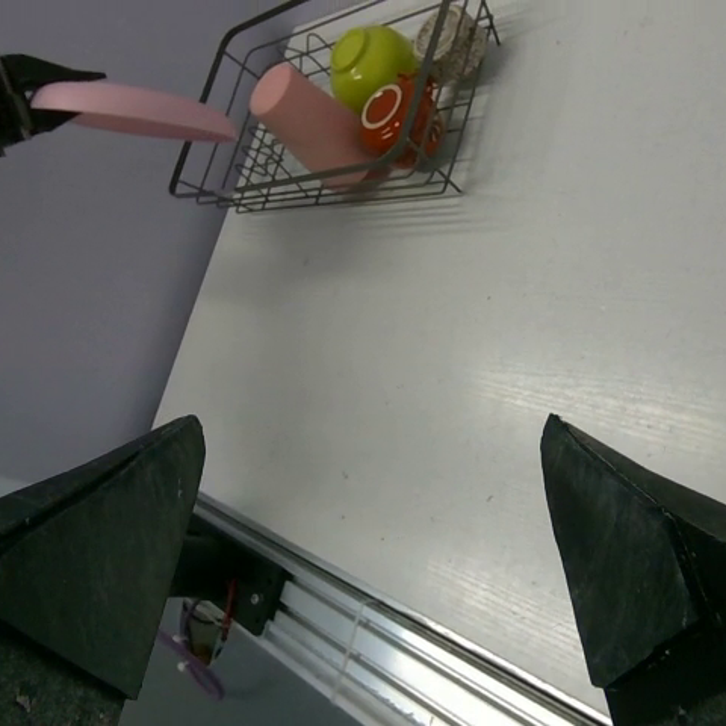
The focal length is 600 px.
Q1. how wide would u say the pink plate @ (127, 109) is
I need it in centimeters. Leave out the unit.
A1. 4.3

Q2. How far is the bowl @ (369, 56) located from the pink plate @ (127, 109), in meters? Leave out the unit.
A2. 0.261

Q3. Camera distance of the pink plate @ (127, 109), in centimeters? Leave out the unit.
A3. 53.9

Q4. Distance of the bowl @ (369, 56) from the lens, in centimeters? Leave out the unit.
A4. 64.1

